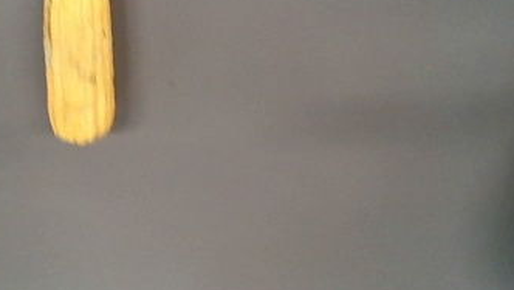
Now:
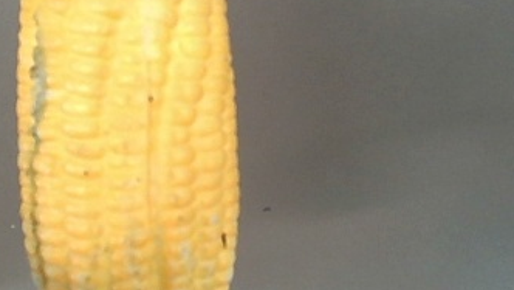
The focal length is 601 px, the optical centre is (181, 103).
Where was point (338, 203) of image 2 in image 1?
[218, 89]
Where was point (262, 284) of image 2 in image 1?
[164, 141]
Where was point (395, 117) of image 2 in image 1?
[259, 33]
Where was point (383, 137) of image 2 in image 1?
[250, 46]
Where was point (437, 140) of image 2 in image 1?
[287, 54]
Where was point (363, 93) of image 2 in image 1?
[238, 13]
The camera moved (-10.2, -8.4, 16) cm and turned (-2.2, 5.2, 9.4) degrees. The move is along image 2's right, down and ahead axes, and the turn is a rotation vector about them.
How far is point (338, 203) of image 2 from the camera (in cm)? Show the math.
In image 1: (218, 89)
Lens distortion: small
With the camera's turn undone = (218, 89) rotated by (2.2, -5.2, -9.4) degrees = (159, 65)
Disparity in x = 159 − 338 = -179 px
Pixels from centre = 159 − 181 = -22 px
Depth = (focal length × move right − pixels from centre × move ahead) / disparity = (601 × (-10.2) − (-22) × 16) / (-179) = (-6130.2 − (-352)) / (-179) = -5778.2 / (-179) = 32.3 cm
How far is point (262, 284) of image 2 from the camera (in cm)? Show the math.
In image 1: (164, 141)
Lens distortion: small
With the camera's turn undone = (164, 141) rotated by (2.2, -5.2, -9.4) degrees = (114, 125)
Disparity in y = 125 − 284 = -159 px
Pixels from centre = 125 − 103 = 22 px
Depth = (focal length × move down − pixels from centre × move ahead) / disparity = (601 × (-8.4) − 22 × 16) / (-159) = (-5048.4 − 352) / (-159) = -5400.4 / (-159) = 34.0 cm
